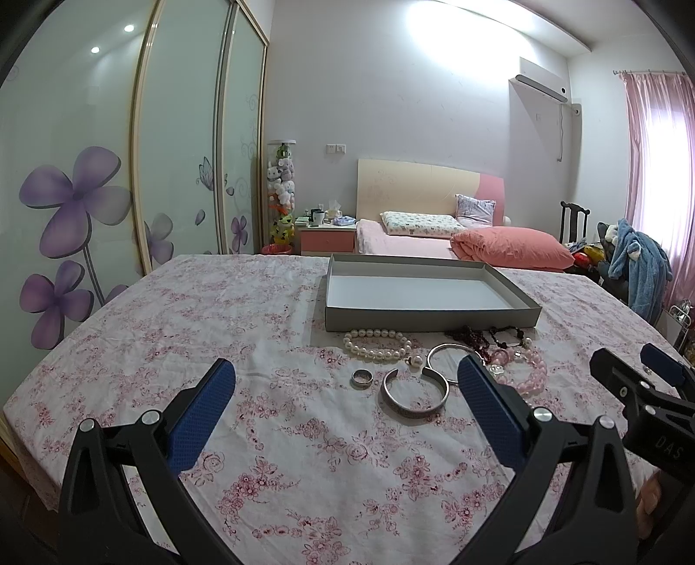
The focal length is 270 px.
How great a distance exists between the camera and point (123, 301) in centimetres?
35.4

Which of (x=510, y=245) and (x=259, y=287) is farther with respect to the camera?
(x=510, y=245)

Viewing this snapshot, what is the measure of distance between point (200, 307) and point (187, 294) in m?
0.064

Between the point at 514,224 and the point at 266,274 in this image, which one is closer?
the point at 266,274

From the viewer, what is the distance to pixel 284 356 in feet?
0.928

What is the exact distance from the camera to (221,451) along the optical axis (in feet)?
0.538

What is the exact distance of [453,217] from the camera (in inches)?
92.03

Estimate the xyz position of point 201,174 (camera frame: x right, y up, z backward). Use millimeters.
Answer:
(-816, 612, -1262)

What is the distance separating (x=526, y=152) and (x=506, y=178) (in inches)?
17.46

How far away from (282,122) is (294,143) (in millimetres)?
279

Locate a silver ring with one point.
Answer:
(361,378)

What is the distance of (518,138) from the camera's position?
208.5 cm

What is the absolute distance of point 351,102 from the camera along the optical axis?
201.4cm

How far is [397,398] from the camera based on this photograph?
23.4 centimetres

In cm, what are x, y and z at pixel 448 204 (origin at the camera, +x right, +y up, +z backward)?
(94.7, 72.6, -230.4)

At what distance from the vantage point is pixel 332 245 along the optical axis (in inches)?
85.82

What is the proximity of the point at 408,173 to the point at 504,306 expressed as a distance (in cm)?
210.2

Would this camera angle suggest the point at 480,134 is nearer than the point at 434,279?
No
